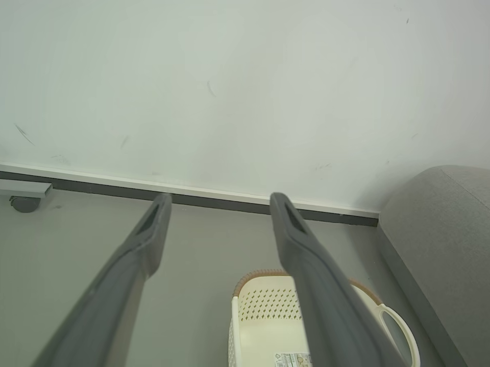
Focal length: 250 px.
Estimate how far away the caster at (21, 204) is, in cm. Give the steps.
Physical span ≈ 6.7 cm
Edge pixels: (10, 204), (38, 205)
Span in the image = sqrt((38 - 10)^2 + (205 - 204)^2) = 28 px
Depth = focal length * physical span / span in the image = 250 * 6.7 / 28 = 59.8 cm
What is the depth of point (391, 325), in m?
0.441
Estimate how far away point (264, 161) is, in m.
0.707
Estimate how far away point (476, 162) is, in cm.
73.4
